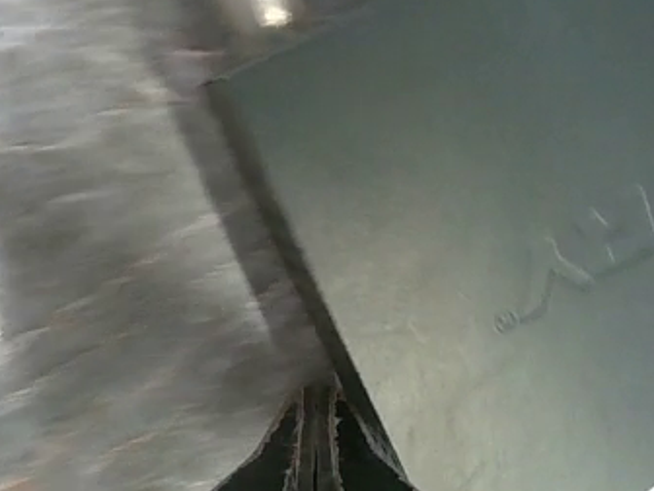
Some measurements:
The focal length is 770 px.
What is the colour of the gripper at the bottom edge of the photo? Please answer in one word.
Black

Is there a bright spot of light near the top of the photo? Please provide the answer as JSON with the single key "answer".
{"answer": "yes"}

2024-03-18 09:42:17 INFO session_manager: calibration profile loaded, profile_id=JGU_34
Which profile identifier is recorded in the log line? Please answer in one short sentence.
The recorded profile identifier is JGU_34.

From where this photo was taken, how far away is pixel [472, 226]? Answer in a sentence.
From the viewpoint of this photo, pixel [472, 226] is 129 mm away.

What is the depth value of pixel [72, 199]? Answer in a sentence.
Measured from the camera, pixel [72, 199] is 129 mm away.

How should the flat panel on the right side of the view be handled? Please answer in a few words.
Grip its edge gently.

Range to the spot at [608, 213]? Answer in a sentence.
The distance between the lens and the spot at [608, 213] is 135 mm.

